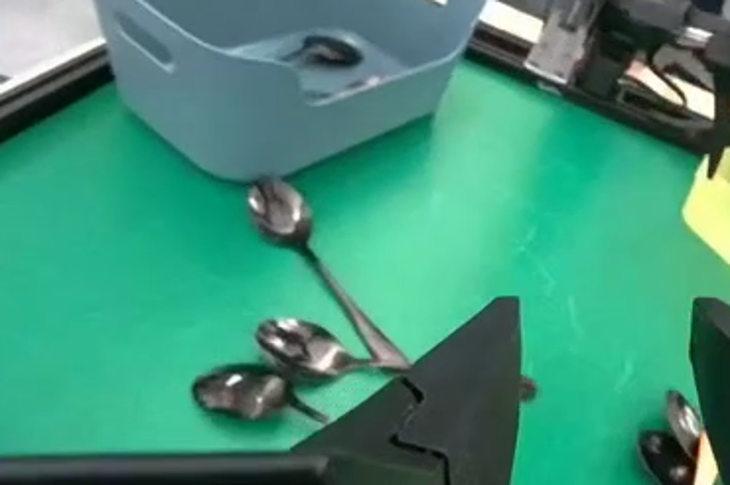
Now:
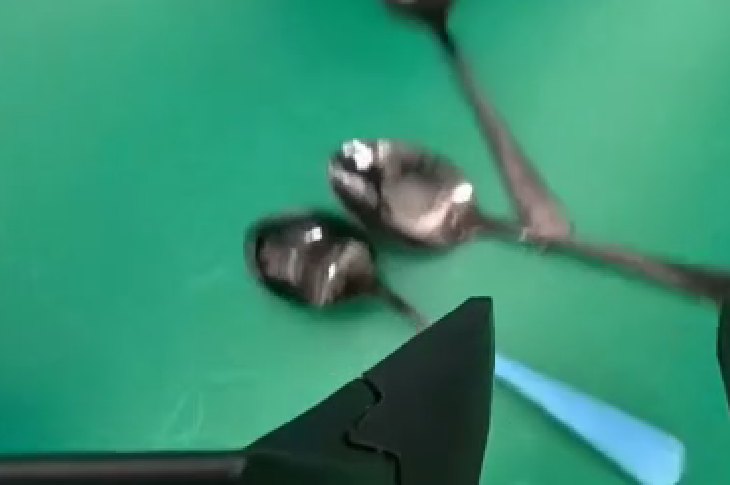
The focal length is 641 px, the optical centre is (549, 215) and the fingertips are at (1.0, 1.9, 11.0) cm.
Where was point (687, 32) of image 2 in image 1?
[460, 243]
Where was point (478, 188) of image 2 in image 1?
[345, 342]
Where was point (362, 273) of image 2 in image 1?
[279, 396]
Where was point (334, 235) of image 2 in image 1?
[255, 377]
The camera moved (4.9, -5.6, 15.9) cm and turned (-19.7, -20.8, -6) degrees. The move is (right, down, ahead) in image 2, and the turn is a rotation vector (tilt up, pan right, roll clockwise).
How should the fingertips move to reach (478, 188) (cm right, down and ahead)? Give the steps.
Same point in image 1: (345, 342)
Lens distortion: small
Without the rotation = (345, 342) rotated by (19.7, 20.8, 6) degrees = (586, 108)
Parallax in x = 586 - 478 = 108 px
Pixels from centre = 586 - 549 = 37 px
Depth = (focal length × move right - pixels from centre × move ahead) / parallax = (641 × 4.9 - 37 × 15.9) / 108 = (3140.9 - 588.3) / 108 = 2552.6 / 108 = 23.6 cm
Right of the camera = (x - centre x) × depth / focal length = (478 - 549) × 23.6 / 641 = -2.6 cm
Down from the camera = (y - centre y) × depth / focal length = (188 - 215) × 23.6 / 641 = -1.0 cm
From the fingertips = (right, down, depth) - fingertips = (-2.6, -1.0, 23.6) - (1.0, 1.9, 11.0) = (-3.6, -2.9, 12.6) cm
Between the fingers? no
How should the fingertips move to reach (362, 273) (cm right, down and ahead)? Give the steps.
Same point in image 1: (279, 396)
Lens distortion: small
Without the rotation = (279, 396) rotated by (19.7, 20.8, 6) degrees = (527, 150)
Parallax in x = 527 - 362 = 165 px
Pixels from centre = 527 - 549 = -22 px
Depth = (focal length × move right - pixels from centre × move ahead) / parallax = (641 × 4.9 - (-22) × 15.9) / 165 = (3140.9 - (-349.8)) / 165 = 3490.7 / 165 = 21.2 cm
Right of the camera = (x - centre x) × depth / focal length = (362 - 549) × 21.2 / 641 = -6.2 cm
Down from the camera = (y - centre y) × depth / focal length = (273 - 215) × 21.2 / 641 = 1.9 cm
From the fingertips = (right, down, depth) - fingertips = (-6.2, 1.9, 21.2) - (1.0, 1.9, 11.0) = (-7.2, 0.0, 10.2) cm
Between the fingers? no
